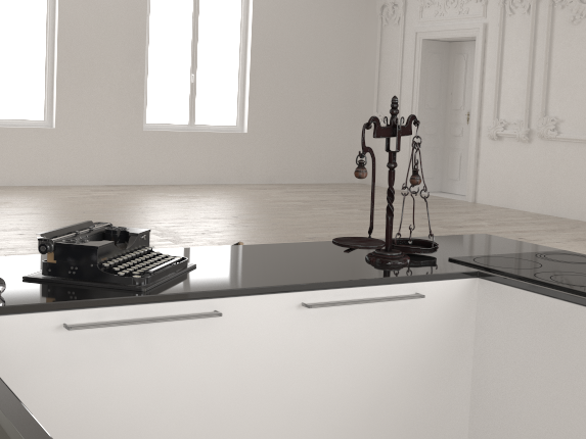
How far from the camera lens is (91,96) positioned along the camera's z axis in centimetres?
1295

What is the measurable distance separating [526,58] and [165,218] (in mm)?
5615

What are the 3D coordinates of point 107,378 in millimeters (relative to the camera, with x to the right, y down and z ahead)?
(-415, 355, 2030)

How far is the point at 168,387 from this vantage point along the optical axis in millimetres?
2113

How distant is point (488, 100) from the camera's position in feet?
42.5

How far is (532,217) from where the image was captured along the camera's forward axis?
1168 cm

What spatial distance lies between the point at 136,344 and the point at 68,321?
18 centimetres

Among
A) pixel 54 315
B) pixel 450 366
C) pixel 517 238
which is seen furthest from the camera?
pixel 517 238

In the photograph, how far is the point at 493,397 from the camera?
2554 mm

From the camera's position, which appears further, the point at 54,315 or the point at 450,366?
the point at 450,366

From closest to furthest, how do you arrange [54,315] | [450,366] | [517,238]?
[54,315] → [450,366] → [517,238]

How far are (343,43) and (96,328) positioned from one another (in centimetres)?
1357

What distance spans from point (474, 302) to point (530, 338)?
0.21 m

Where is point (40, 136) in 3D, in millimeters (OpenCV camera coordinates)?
(-3572, -1179, 12640)

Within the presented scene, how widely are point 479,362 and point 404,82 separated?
12.3 meters

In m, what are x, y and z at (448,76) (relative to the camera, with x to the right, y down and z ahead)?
(2.49, -2.31, 14.48)

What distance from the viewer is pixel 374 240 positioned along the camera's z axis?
2.53 metres

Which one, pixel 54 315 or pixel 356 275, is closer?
pixel 54 315

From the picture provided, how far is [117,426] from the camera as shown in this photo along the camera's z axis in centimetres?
206

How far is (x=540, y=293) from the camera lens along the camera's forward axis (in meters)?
2.41

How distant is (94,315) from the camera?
1992 mm

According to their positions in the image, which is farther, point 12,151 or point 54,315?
point 12,151

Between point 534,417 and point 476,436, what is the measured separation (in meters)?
0.24
